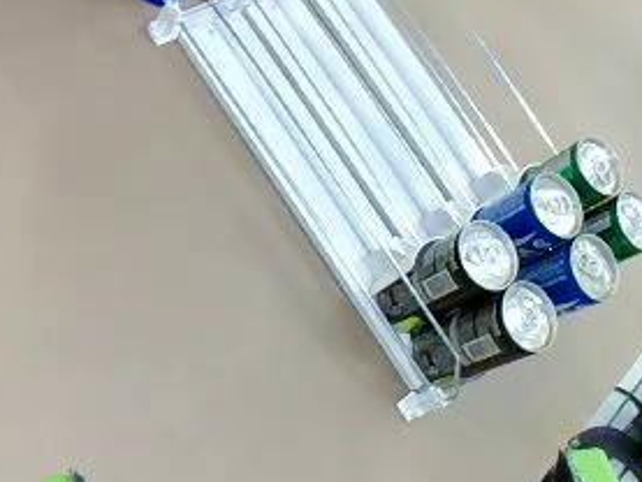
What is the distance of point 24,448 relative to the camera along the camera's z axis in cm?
50.5

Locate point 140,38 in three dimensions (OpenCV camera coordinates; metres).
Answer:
(-0.143, -0.163, 0.649)

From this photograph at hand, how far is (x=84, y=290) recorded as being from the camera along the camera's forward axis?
56.0cm

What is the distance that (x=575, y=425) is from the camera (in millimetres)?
739

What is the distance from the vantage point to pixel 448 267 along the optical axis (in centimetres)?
58.0

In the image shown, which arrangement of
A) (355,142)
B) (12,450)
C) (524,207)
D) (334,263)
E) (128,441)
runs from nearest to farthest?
(12,450) → (128,441) → (524,207) → (334,263) → (355,142)

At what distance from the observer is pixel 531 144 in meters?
0.83

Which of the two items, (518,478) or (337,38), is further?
(337,38)

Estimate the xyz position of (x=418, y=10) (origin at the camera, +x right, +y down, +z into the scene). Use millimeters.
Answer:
(99, -230, 818)

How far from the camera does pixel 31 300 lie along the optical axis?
1.772 ft

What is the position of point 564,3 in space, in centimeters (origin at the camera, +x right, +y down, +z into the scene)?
(29.4, -28.3, 95.5)

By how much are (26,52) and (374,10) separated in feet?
1.09

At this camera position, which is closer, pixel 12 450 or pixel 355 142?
pixel 12 450

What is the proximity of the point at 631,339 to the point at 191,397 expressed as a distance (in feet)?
1.55

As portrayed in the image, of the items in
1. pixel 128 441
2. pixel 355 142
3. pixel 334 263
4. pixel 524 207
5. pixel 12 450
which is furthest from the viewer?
pixel 355 142

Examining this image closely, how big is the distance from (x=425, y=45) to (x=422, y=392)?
345 mm

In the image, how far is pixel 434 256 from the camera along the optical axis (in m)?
0.60

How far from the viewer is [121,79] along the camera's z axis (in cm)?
62.9

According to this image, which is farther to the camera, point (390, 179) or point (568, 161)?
point (390, 179)

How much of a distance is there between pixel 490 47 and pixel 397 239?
0.28m

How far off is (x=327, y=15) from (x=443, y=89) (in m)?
0.14

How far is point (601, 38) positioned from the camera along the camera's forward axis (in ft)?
3.19

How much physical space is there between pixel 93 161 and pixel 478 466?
0.39 meters
